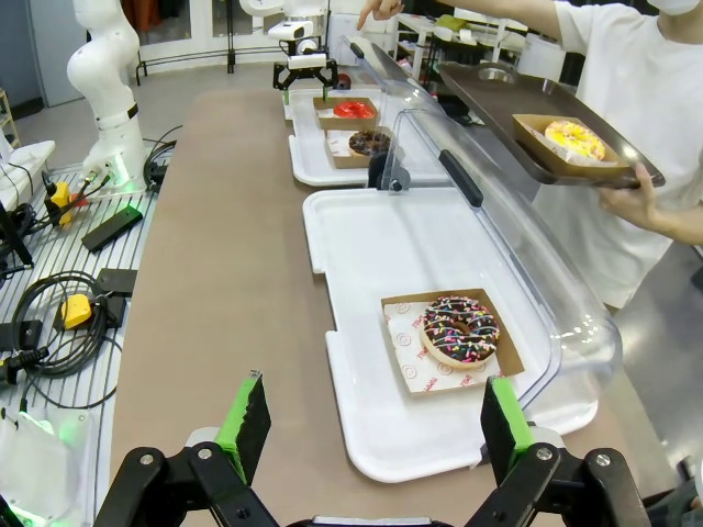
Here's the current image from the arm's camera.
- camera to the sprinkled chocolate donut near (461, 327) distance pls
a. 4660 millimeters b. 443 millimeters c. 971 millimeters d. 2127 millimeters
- b
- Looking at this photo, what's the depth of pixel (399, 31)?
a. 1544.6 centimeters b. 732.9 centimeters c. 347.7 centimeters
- c
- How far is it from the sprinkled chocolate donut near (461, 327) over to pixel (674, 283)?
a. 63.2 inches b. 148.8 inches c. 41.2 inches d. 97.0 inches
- d
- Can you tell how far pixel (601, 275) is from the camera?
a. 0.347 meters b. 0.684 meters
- b
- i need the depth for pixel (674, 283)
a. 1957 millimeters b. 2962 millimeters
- a
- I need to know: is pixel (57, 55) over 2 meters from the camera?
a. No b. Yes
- b
